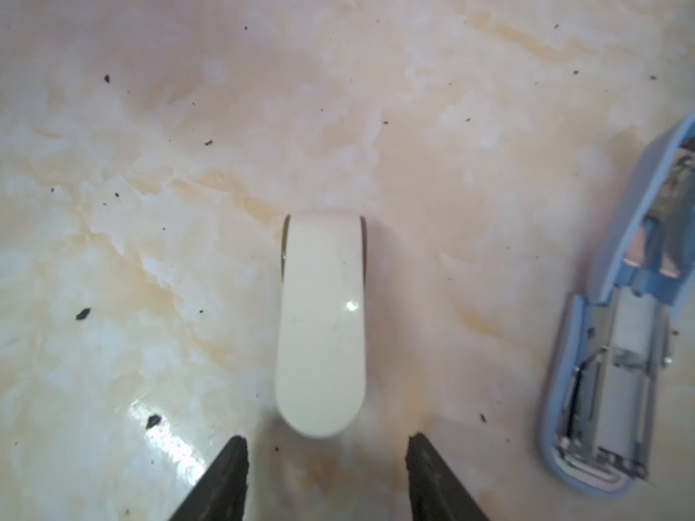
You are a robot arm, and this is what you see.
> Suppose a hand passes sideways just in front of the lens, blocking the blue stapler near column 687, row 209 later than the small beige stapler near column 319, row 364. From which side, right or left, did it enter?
Left.
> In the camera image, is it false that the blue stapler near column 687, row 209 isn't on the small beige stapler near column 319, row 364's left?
No.
